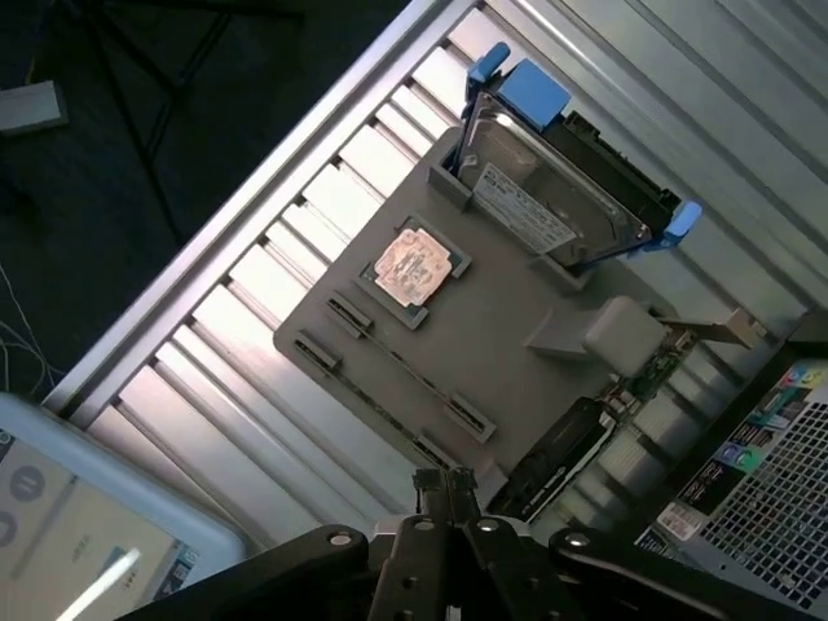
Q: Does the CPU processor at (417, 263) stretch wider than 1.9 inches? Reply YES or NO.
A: YES
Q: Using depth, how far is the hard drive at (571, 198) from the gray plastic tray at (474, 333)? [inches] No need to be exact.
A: 6 inches
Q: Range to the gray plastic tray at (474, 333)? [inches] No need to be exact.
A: 14 inches.
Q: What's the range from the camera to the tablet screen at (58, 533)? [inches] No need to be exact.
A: Its depth is about 13 inches.
